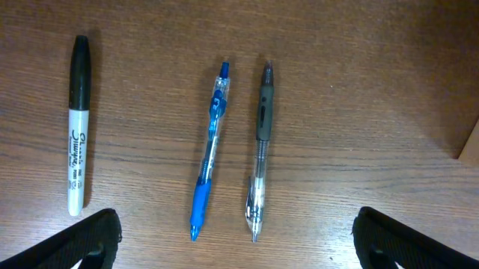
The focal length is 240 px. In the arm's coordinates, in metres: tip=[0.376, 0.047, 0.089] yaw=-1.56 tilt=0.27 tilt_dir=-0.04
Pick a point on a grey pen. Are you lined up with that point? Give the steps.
Grey pen: at (257, 185)
Where the gripper would land: (236, 154)
Offset right in the image ≈ 0.016 m
Offset up in the image ≈ -0.024 m
Image right, in the arm's axes = (cos(yaw), sin(yaw)) = (cos(-1.56), sin(-1.56)) = (0.011, -1.000)
Image up, in the arm's axes = (-sin(yaw), cos(yaw)) = (1.000, 0.011)
Move = offset right * image right + offset up * image up = 0.016 * (0.011, -1.000) + (-0.024) * (1.000, 0.011) = (-0.024, -0.016) m
Target = tip + move = (0.376, 0.047) + (-0.024, -0.016) = (0.352, 0.031) m
Distance to move = sqrt((-0.024)^2 + (-0.016)^2) = 0.029 m
Lined up (within 0.02 m)? 0.029 >= 0.02, so no
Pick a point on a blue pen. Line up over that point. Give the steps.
Blue pen: at (221, 82)
Where the gripper would land: (236, 154)
Offset right in the image ≈ -0.011 m
Offset up in the image ≈ 0.055 m
Image right, in the arm's axes = (cos(yaw), sin(yaw)) = (cos(-1.56), sin(-1.56)) = (0.011, -1.000)
Image up, in the arm's axes = (-sin(yaw), cos(yaw)) = (1.000, 0.011)
Move = offset right * image right + offset up * image up = -0.011 * (0.011, -1.000) + 0.055 * (1.000, 0.011) = (0.055, 0.012) m
Target = tip + move = (0.376, 0.047) + (0.055, 0.012) = (0.431, 0.059) m
Distance to move = sqrt(0.055^2 + 0.012^2) = 0.056 m
Lined up already (within 0.02 m)? 0.056 >= 0.02, so no
